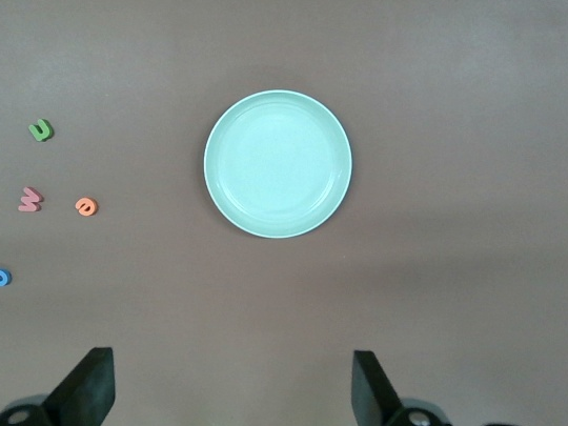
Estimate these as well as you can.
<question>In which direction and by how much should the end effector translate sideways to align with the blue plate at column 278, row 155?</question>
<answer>Right: 1.4in</answer>
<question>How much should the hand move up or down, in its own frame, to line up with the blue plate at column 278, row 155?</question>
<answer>Up: 3.6in</answer>
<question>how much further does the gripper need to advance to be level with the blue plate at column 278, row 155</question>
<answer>Roughly 16.1in</answer>
